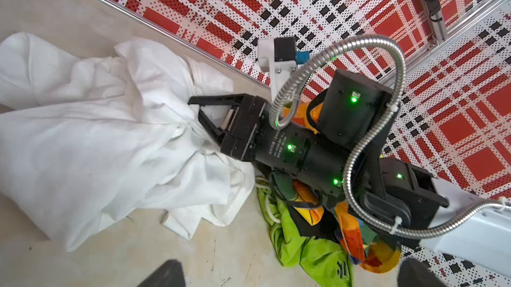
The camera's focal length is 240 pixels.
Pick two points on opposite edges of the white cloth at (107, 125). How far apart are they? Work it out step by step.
Real size ≈ 19.2 cm
Endpoints: (103, 228), (111, 57)
Size in the image = √((111 - 103)² + (228 - 57)²) = 171 px
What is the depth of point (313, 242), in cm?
43.2
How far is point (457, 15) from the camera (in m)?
0.77
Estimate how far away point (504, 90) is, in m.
0.70
